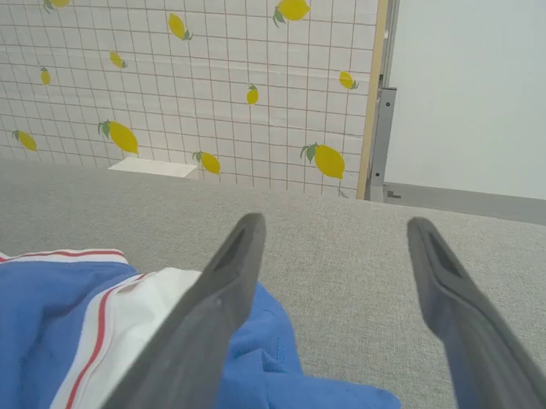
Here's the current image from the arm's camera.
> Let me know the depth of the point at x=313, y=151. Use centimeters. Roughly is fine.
approximately 94cm
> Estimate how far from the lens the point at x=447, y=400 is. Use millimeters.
approximately 205mm
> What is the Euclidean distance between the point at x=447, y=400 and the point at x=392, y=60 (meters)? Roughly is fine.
approximately 0.92m
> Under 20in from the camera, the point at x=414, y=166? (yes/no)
no
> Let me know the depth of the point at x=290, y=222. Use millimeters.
approximately 387mm
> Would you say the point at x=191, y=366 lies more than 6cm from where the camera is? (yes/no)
yes
